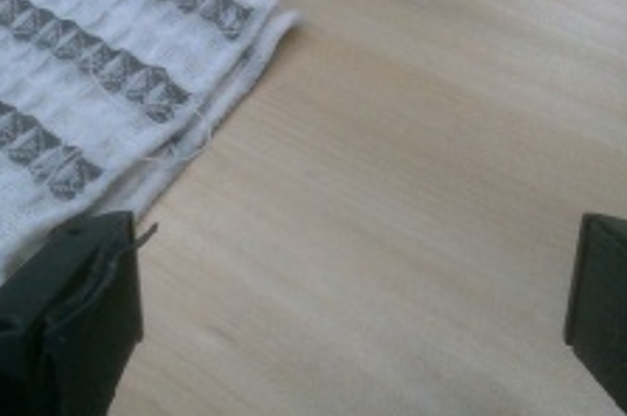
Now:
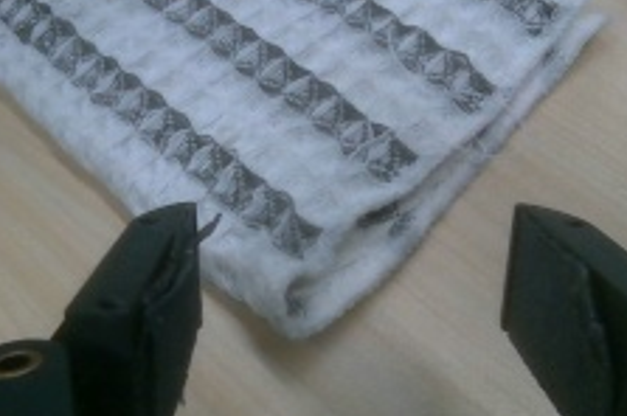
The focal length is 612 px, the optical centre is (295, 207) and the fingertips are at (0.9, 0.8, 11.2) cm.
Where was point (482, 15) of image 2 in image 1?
[184, 29]
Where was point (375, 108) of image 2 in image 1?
[71, 132]
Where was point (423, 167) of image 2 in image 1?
[104, 181]
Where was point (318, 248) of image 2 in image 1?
out of view
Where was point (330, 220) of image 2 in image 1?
[4, 245]
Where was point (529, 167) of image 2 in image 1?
[225, 164]
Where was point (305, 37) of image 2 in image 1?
[14, 76]
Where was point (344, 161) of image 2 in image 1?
[35, 188]
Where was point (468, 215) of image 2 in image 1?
[163, 220]
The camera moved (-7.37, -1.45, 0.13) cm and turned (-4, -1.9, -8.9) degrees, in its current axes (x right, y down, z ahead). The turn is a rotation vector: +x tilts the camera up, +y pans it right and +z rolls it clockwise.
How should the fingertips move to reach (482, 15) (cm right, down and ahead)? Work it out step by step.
Same point in image 1: (184, 29)
Lens distortion: small
Corrected for the turn = (184, 29) rotated by (4, 1.9, 8.9) degrees = (235, -31)
Shift in x = 235 - 482 = -247 px
Pixels from centre = 235 - 295 = -60 px
Depth = (focal length * move right - pixels from centre * move ahead) / shift = (612 * (-7.37) - (-60) * 0.13) / (-247) = (-4510.44 - (-7.8)) / (-247) = -4502.64 / (-247) = 18.2 cm
Right of the camera = (x - centre x) * depth / focal length = (482 - 295) * 18.2 / 612 = 5.6 cm
Down from the camera = (y - centre y) * depth / focal length = (15 - 207) * 18.2 / 612 = -5.7 cm
Offset = (right, down, depth) - fingertips = (5.6, -5.7, 18.2) - (0.9, 0.8, 11.2) = (4.7, -6.5, 7.0) cm
Between the fingers? no
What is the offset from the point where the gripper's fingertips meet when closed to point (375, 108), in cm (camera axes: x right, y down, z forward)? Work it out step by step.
Same point in image 1: (71, 132)
Lens distortion: small
Corrected for the turn = (71, 132) rotated by (4, 1.9, 8.9) degrees = (109, 57)
Shift in x = 109 - 375 = -266 px
Pixels from centre = 109 - 295 = -186 px
Depth = (focal length * move right - pixels from centre * move ahead) / shift = (612 * (-7.37) - (-186) * 0.13) / (-266) = (-4510.44 - (-24.18)) / (-266) = -4486.26 / (-266) = 16.9 cm
Right of the camera = (x - centre x) * depth / focal length = (375 - 295) * 16.9 / 612 = 2.2 cm
Down from the camera = (y - centre y) * depth / focal length = (108 - 207) * 16.9 / 612 = -2.7 cm
Offset = (right, down, depth) - fingertips = (2.2, -2.7, 16.9) - (0.9, 0.8, 11.2) = (1.3, -3.5, 5.7) cm
Between the fingers? no
